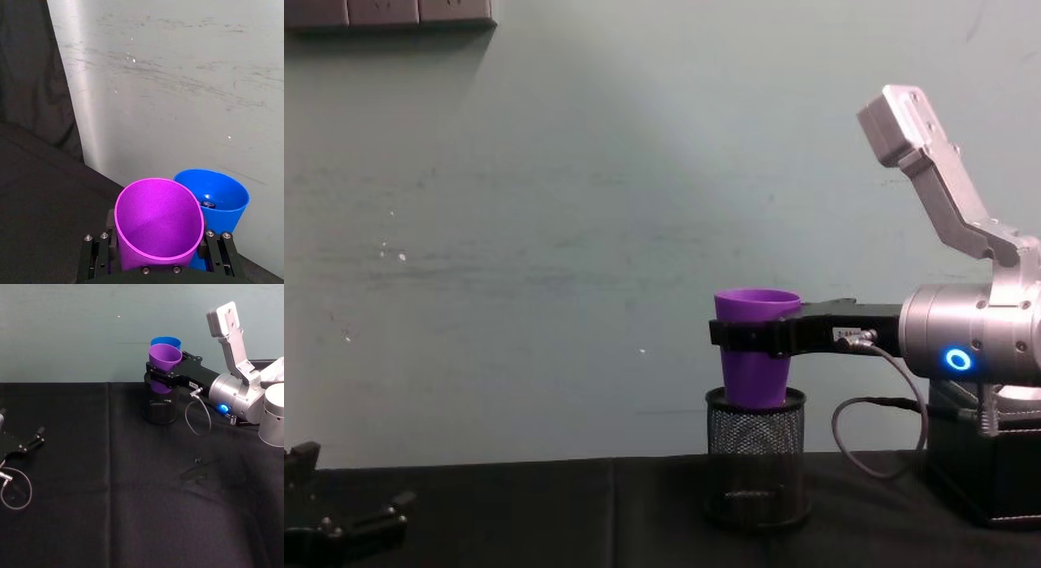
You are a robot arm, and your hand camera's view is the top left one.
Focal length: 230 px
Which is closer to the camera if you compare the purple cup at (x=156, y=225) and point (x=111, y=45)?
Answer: the purple cup at (x=156, y=225)
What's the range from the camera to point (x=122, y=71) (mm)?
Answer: 736 mm
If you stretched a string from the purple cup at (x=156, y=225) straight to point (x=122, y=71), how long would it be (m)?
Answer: 0.635 m
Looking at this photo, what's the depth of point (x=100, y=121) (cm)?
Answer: 91.5 cm
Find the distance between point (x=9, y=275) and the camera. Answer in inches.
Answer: 12.1 in
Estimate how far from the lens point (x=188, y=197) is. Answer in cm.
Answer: 15.5 cm
